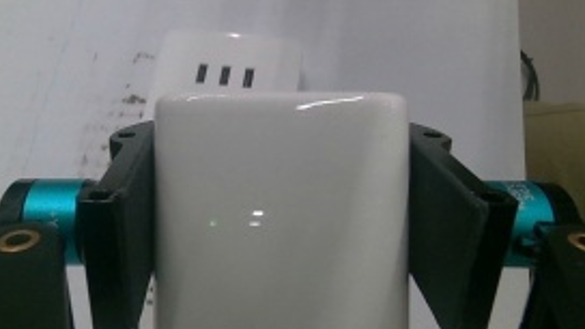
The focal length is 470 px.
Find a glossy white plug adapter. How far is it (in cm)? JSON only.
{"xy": [284, 164], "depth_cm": 9.2}
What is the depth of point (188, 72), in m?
0.279
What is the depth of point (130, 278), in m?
0.081
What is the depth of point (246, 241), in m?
0.092
